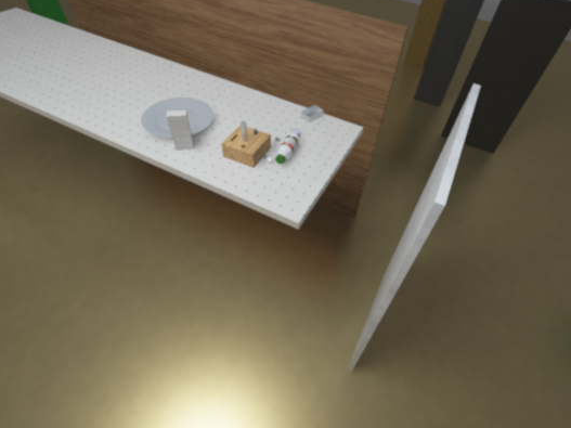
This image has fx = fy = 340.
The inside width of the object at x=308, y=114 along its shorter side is 4.2 centimeters.
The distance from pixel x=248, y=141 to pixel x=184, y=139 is 19.6 centimeters.
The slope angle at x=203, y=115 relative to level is 14°.
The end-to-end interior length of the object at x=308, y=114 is 6.8 centimeters.
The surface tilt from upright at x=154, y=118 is 76°.
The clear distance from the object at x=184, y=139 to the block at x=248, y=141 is 10.0 centimeters.
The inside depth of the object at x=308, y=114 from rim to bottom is 2.2 centimeters.
